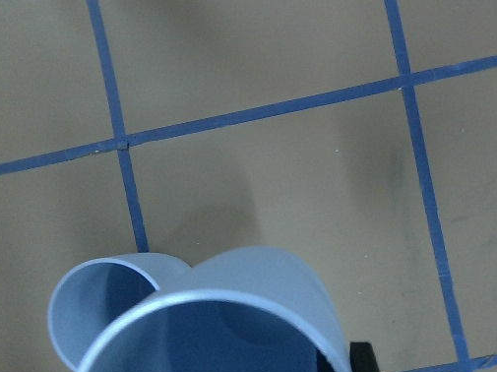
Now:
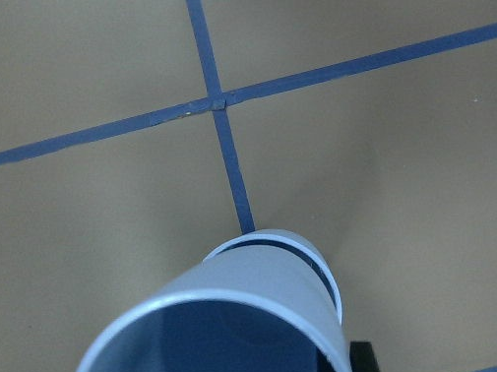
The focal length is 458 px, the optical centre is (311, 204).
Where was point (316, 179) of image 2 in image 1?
[201, 211]
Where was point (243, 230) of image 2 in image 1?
[139, 251]
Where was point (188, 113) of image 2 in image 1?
[97, 151]
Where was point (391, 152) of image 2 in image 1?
[265, 190]
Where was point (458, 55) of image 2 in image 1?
[323, 112]
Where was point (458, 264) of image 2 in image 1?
hidden
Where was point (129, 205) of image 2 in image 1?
[45, 226]
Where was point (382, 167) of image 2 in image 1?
[257, 203]
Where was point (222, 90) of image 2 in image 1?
[126, 132]
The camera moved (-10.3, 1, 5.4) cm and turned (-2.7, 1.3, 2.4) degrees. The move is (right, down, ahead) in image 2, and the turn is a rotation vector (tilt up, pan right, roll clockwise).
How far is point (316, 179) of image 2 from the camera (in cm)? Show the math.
Match in image 1: (201, 211)
Lens distortion: small
Without the rotation = (201, 211) rotated by (2.7, -1.3, -2.4) degrees = (190, 194)
Shift in x = 190 − 316 = -126 px
Pixels from centre = 190 − 311 = -121 px
Depth = (focal length × move right − pixels from centre × move ahead) ÷ shift = (458 × (-10.3) − (-121) × 5.4) ÷ (-126) = (-4717.4 − (-653.4)) ÷ (-126) = -4064 ÷ (-126) = 32.3 cm
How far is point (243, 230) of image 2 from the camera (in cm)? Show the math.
Match in image 1: (139, 251)
Lens distortion: small
Without the rotation = (139, 251) rotated by (2.7, -1.3, -2.4) degrees = (129, 237)
Shift in x = 129 − 243 = -114 px
Pixels from centre = 129 − 311 = -182 px
Depth = (focal length × move right − pixels from centre × move ahead) ÷ shift = (458 × (-10.3) − (-182) × 5.4) ÷ (-114) = (-4717.4 − (-982.8)) ÷ (-114) = -3734.6 ÷ (-114) = 32.8 cm
